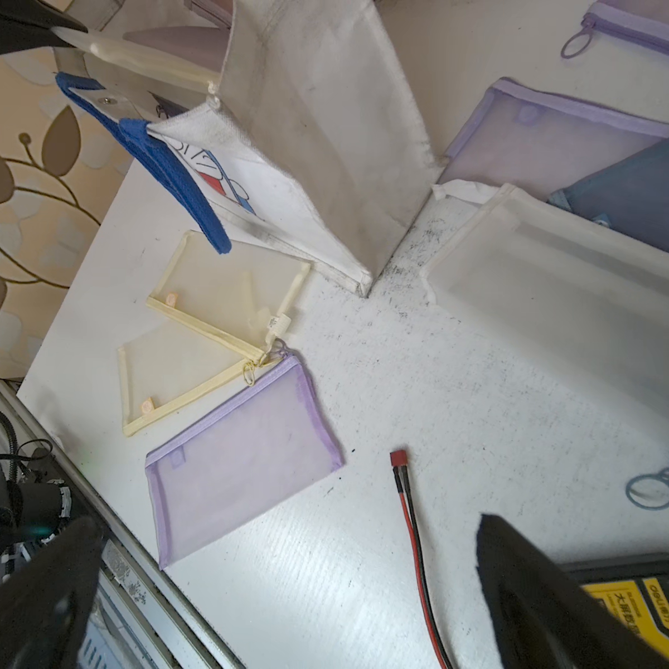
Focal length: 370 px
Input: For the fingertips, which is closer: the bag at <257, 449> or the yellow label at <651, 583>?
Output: My pick is the yellow label.
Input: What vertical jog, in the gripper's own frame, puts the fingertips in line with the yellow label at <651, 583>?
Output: Move the gripper 131 mm down.
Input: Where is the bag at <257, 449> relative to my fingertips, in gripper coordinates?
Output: You'd move 24 mm left, 190 mm down and 232 mm forward.
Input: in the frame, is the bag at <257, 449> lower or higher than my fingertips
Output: In the frame, the bag at <257, 449> appears higher than the fingertips.
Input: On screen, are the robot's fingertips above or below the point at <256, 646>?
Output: The robot's fingertips appear above the point at <256, 646> in the image.
